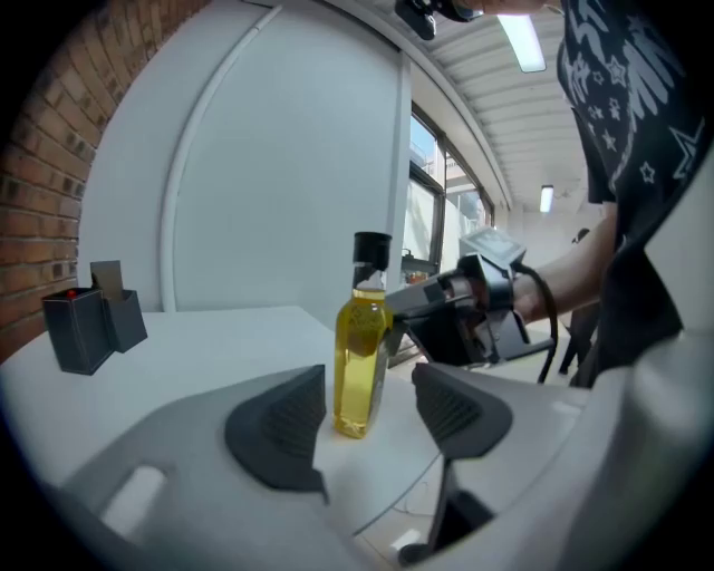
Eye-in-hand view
<question>What depth does the camera see pixel [486, 305] at?
(A) 20.0 centimetres (B) 13.4 centimetres</question>
<answer>(B) 13.4 centimetres</answer>
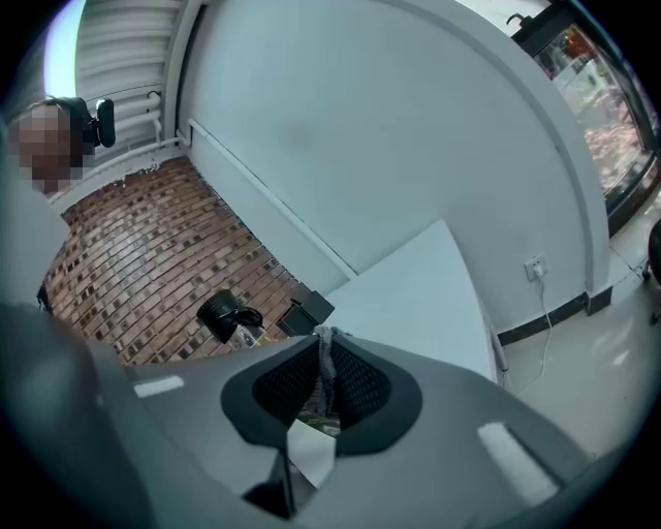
<question>What depth does the camera see pixel [423, 312] at?
(A) 21.1 centimetres (B) 9.7 centimetres</question>
<answer>(A) 21.1 centimetres</answer>
